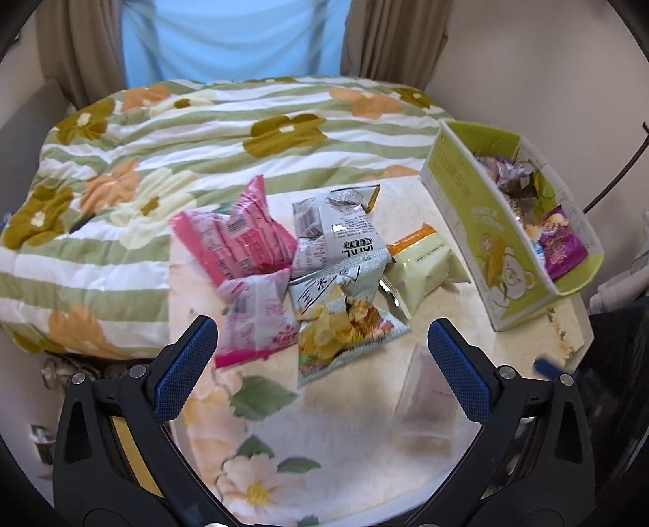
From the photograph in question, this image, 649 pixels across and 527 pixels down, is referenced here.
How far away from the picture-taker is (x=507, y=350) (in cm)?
26.6

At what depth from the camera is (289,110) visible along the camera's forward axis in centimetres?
81.1

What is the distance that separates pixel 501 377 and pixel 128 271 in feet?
2.231

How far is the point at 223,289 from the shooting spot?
22.3 cm

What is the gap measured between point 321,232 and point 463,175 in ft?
0.740

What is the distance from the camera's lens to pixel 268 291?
223 millimetres

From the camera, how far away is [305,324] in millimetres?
237

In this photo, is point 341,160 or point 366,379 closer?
point 366,379

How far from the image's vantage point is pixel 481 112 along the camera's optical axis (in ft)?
3.176

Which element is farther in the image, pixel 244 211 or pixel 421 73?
pixel 421 73

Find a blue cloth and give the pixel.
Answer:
(235, 41)

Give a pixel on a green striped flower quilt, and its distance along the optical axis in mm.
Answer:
(203, 134), 724 mm

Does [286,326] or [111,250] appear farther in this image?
[111,250]

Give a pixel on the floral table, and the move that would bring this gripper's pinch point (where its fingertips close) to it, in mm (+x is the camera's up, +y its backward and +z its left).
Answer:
(260, 454), offset (-180, -59, 65)

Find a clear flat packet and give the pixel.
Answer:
[426,397]

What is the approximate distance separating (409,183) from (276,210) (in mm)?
243

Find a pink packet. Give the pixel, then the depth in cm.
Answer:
(235, 239), 24.0 cm

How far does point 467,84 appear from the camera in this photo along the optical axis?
3.180 ft

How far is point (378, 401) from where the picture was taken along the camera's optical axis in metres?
0.236

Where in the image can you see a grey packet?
[337, 231]

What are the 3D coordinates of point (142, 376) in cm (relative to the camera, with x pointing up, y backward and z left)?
(-4.4, -6.1, 6.2)

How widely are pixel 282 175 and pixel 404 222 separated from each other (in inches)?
15.58

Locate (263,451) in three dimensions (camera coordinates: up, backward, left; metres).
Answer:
(-0.211, -0.193, 0.062)
